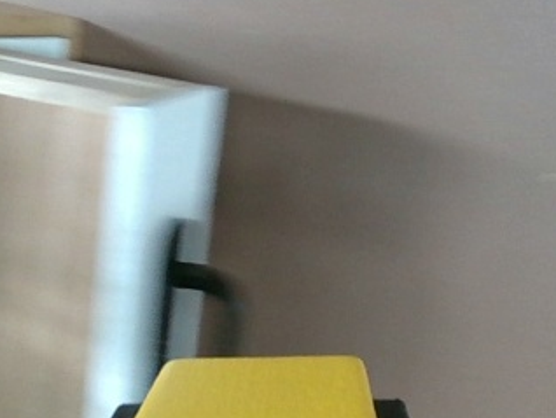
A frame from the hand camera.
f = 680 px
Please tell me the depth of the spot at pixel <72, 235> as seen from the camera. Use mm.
263 mm.
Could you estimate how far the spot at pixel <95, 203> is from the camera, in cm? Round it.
26 cm.
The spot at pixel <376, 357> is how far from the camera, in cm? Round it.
44 cm.
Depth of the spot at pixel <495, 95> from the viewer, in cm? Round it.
38 cm.
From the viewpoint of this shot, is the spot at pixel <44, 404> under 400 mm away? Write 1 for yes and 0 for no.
1
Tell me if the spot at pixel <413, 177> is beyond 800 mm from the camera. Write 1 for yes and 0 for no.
0
